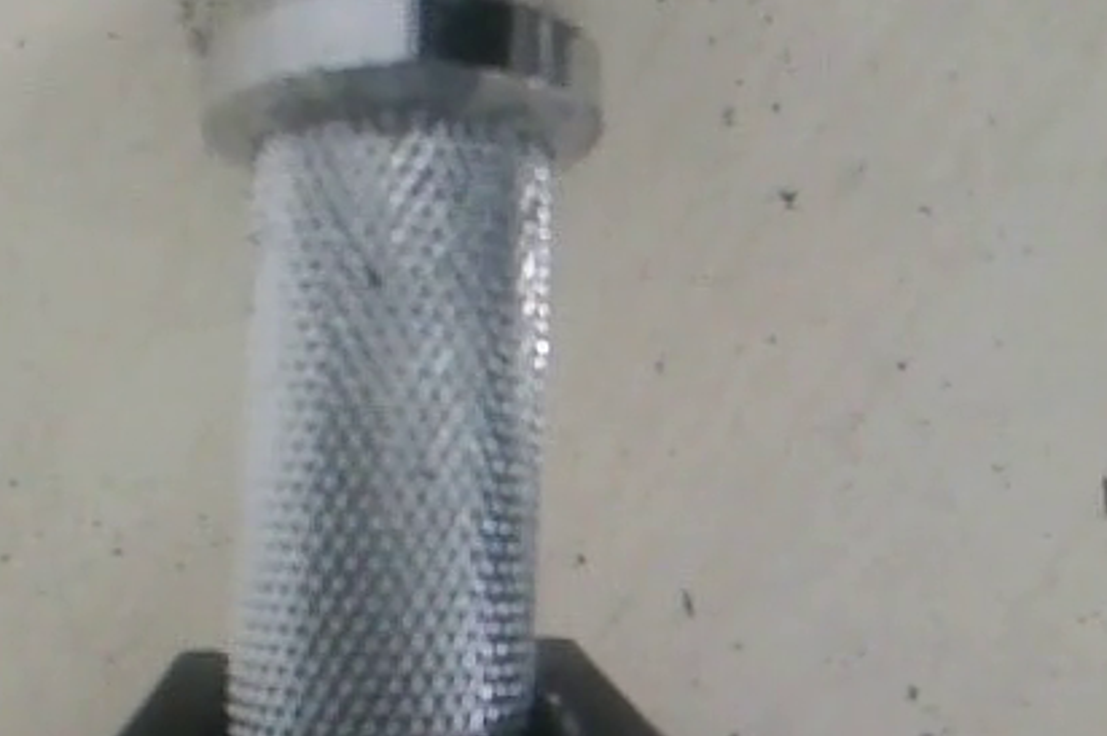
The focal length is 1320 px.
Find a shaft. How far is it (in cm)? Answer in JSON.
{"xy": [382, 662], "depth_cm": 10.0}
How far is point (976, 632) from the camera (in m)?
0.147
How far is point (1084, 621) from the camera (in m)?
0.145
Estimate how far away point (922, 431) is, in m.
0.150
